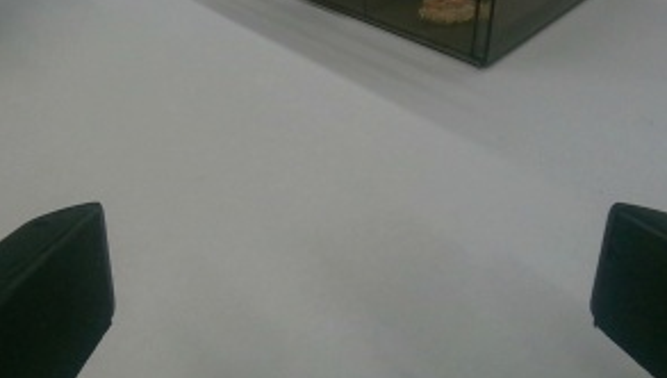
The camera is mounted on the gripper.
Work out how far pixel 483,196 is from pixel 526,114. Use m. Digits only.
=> 0.054
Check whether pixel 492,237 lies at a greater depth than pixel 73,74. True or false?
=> False.
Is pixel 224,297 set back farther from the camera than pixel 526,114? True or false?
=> False.
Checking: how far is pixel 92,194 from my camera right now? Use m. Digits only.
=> 0.196
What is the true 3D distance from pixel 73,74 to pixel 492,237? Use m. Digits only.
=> 0.240
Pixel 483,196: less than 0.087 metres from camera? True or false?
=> False.
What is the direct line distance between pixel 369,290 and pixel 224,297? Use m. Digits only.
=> 0.046
